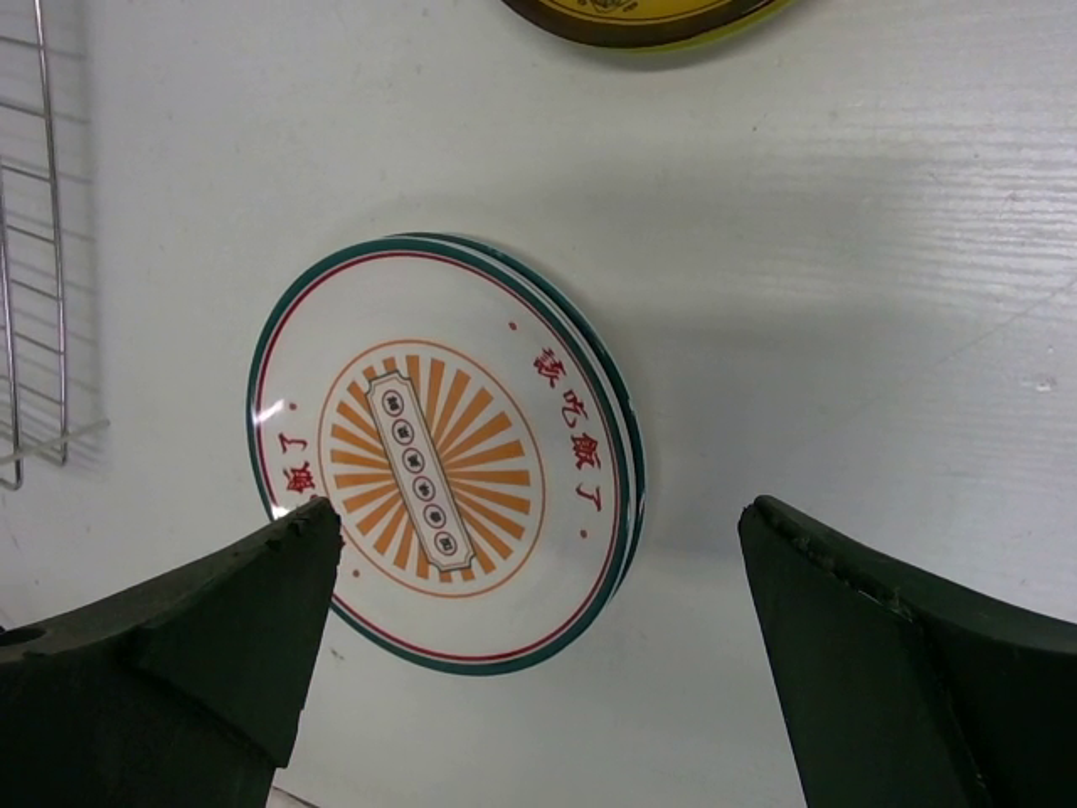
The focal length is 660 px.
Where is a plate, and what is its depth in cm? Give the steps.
Pixel: (416, 371)
Edges: (316, 264), (570, 642)
Span in pixels = sqrt((570 - 316)**2 + (642 - 264)**2) = 455 px
True span ~ 17.4 cm
Depth = focal length * true span / span in pixels = 660 * 17.4 / 455 = 25.2 cm
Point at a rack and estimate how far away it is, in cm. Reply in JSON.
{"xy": [36, 399], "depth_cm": 41.1}
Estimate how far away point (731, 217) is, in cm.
21.4
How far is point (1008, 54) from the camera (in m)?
0.17
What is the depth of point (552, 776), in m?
0.30
